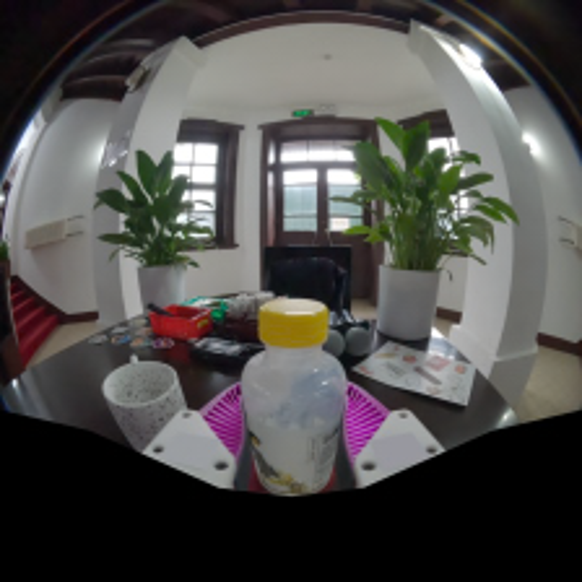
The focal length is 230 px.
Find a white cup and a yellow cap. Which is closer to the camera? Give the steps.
White cup: pixel (141, 396), depth: about 20.8 cm
Yellow cap: pixel (281, 323), depth: about 11.2 cm
Depths: 11.2 < 20.8
Answer: yellow cap
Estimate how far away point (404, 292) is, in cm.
44.6
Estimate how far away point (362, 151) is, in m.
0.472
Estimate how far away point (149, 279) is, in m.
0.554
